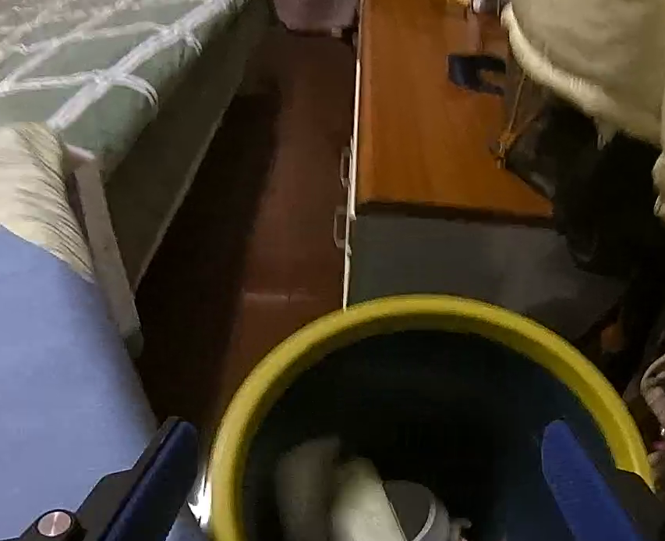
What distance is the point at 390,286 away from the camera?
0.638 meters

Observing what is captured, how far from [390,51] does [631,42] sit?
0.772 m

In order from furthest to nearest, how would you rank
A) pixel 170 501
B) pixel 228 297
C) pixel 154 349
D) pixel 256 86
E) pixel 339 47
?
pixel 339 47, pixel 256 86, pixel 228 297, pixel 154 349, pixel 170 501

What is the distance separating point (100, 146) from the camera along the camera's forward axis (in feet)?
2.227

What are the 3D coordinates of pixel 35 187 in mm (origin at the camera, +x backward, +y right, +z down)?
(-270, -196, -57)

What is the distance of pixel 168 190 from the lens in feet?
3.383

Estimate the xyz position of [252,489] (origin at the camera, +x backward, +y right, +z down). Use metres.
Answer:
(-0.228, -0.043, 0.112)

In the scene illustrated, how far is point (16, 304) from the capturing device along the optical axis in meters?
0.209

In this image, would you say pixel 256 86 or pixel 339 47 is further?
pixel 339 47

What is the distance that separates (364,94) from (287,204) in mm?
868

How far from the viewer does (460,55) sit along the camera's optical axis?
2.667ft

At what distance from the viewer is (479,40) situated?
1019mm

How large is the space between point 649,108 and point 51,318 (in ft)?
1.148

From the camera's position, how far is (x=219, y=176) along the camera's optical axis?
5.603 feet

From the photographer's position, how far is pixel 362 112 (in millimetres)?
729

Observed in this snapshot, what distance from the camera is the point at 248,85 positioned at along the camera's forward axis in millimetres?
2218

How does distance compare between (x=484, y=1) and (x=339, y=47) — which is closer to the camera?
(x=484, y=1)

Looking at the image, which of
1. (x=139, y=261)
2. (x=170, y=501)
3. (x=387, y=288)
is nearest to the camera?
(x=170, y=501)

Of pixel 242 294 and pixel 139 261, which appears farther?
pixel 242 294

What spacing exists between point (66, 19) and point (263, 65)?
51.20 inches

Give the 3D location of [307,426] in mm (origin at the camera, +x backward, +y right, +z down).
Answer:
(-282, -16, 95)

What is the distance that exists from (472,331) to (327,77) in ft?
7.269

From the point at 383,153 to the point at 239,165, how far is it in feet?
4.016
